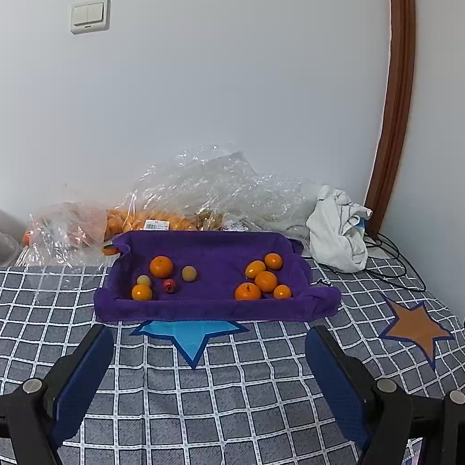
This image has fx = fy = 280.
Judging from the image, the purple cloth is about 36cm long.
Of the purple cloth and the small yellow-green fruit at 190,273, the camera is closer to the small yellow-green fruit.
